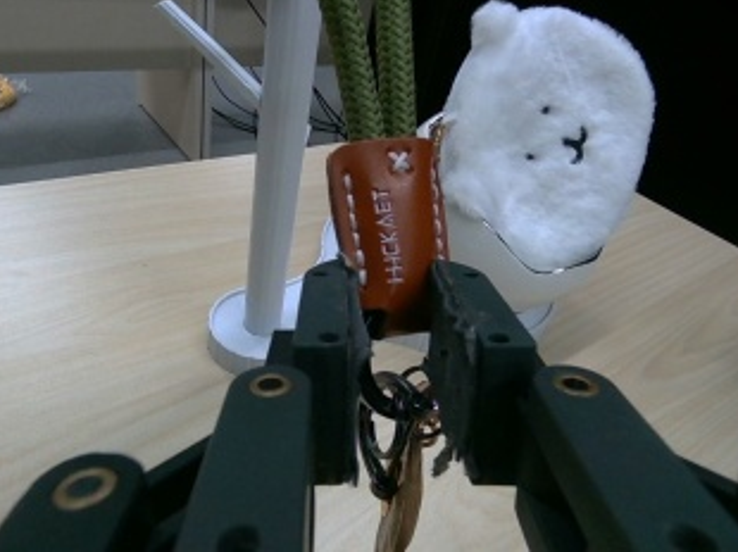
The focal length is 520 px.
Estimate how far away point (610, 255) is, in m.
0.45
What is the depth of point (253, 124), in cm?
203.7
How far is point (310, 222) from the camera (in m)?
0.40
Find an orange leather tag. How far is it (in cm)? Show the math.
Position in the image: (386, 205)
Endpoints: (377, 141), (404, 332)
Apparent size = √((404 - 377)² + (332 - 141)²) = 193 px
Real size ≈ 3.4 cm
Distance from the camera = focal length · real size / apparent size = 520 · 3.4 / 193 = 9.2 cm
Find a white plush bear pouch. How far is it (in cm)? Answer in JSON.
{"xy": [543, 120], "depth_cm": 28.2}
